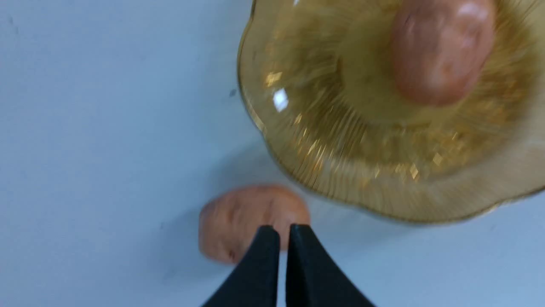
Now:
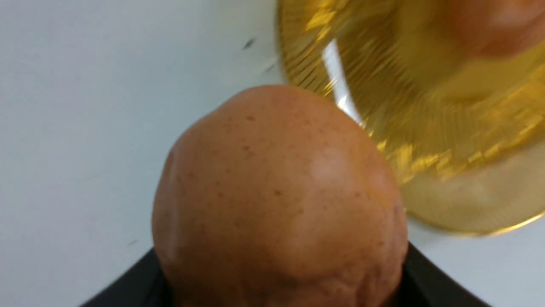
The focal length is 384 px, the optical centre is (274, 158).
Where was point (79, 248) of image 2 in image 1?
[106, 252]
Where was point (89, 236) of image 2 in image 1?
[113, 243]
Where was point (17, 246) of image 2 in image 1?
[65, 248]
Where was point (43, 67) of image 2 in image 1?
[91, 121]
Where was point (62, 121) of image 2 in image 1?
[101, 159]
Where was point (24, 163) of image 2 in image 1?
[74, 187]
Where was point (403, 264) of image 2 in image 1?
on the gripper
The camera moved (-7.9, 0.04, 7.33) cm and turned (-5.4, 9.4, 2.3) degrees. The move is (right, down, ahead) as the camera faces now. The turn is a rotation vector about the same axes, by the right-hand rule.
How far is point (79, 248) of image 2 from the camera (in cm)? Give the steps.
Match in image 1: (106, 252)
Lens distortion: small
Corrected for the turn = (106, 252) rotated by (5.4, -9.4, -2.3) degrees = (32, 229)
Disparity in x = 32 − 79 = -47 px
Pixels from centre = 32 − 274 = -242 px
Depth = (focal length × move right − pixels from centre × move ahead) / disparity = (384 × (-7.9) − (-242) × 7.33) / (-47) = (-3033.6 − (-1773.86)) / (-47) = -1259.74 / (-47) = 26.8 cm
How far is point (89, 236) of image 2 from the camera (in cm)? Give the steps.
Match in image 1: (113, 243)
Lens distortion: small
Corrected for the turn = (113, 243) rotated by (5.4, -9.4, -2.3) degrees = (40, 219)
Disparity in x = 40 − 89 = -49 px
Pixels from centre = 40 − 274 = -234 px
Depth = (focal length × move right − pixels from centre × move ahead) / disparity = (384 × (-7.9) − (-234) × 7.33) / (-49) = (-3033.6 − (-1715.22)) / (-49) = -1318.38 / (-49) = 26.9 cm
